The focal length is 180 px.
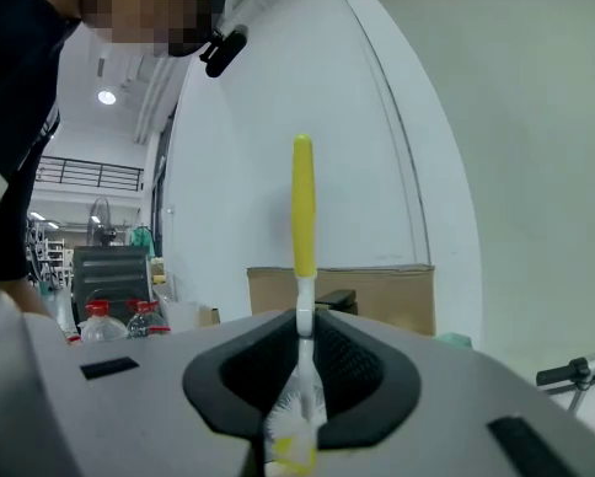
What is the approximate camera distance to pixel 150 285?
1051 millimetres

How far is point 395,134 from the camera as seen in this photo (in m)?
0.358

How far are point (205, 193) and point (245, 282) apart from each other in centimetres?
62.5

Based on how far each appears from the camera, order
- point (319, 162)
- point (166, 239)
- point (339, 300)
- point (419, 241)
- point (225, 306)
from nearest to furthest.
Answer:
point (339, 300), point (419, 241), point (319, 162), point (225, 306), point (166, 239)

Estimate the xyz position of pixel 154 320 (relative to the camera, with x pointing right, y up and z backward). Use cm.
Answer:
(-81.7, -48.0, -89.3)

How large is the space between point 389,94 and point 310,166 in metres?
0.460

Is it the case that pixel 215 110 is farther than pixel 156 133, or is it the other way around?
pixel 156 133

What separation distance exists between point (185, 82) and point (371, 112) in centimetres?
306.8

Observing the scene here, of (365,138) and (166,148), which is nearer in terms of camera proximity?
(365,138)

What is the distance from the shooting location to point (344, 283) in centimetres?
42.8

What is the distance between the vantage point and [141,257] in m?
1.020

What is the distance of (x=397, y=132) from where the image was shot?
35.1 cm

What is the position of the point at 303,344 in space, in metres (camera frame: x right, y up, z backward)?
(0.003, -0.065, -0.106)

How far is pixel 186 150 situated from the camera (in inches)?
55.87

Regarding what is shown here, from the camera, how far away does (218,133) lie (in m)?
0.970

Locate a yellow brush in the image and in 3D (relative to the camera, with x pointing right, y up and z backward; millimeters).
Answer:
(301,203), at (2, 20, -105)

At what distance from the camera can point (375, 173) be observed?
0.401 metres

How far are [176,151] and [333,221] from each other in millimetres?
2073
